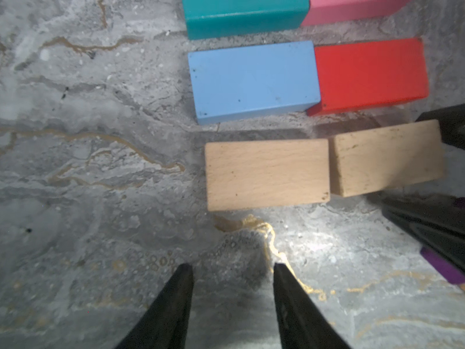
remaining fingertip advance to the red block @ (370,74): 4.3 cm
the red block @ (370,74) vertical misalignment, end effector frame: Up by 8.2 cm
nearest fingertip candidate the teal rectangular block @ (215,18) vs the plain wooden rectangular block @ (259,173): The plain wooden rectangular block
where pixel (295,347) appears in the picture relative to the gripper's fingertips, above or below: Below
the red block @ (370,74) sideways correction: Right by 6.8 cm
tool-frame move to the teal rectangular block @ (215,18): Left by 0.8 cm / up by 10.4 cm / forward by 4.6 cm
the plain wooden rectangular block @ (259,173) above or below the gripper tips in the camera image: Above
